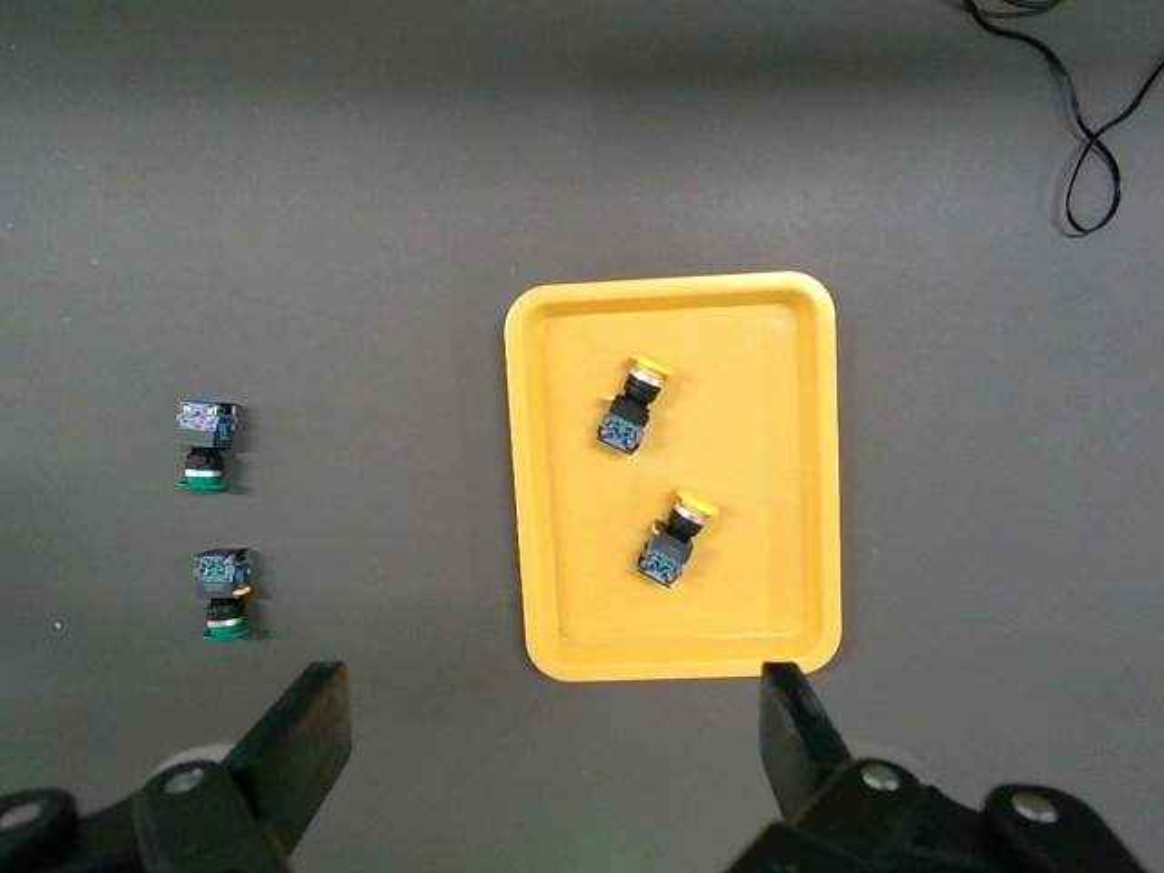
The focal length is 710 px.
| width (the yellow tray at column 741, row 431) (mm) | 269 |
